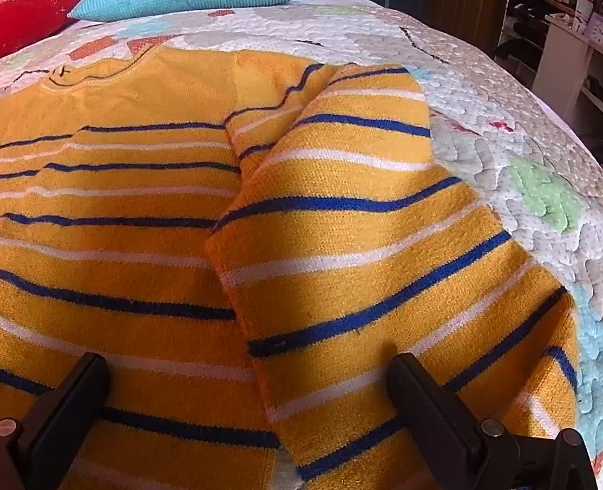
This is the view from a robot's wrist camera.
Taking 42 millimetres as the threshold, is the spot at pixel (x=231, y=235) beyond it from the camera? yes
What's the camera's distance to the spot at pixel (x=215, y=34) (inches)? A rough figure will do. approx. 12 inches
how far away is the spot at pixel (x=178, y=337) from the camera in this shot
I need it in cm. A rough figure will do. approx. 10 centimetres
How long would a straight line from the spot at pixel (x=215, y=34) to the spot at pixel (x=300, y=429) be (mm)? approx. 360 millimetres
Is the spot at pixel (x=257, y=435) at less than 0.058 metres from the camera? no
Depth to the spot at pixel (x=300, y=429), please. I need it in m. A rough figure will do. approx. 0.08 metres
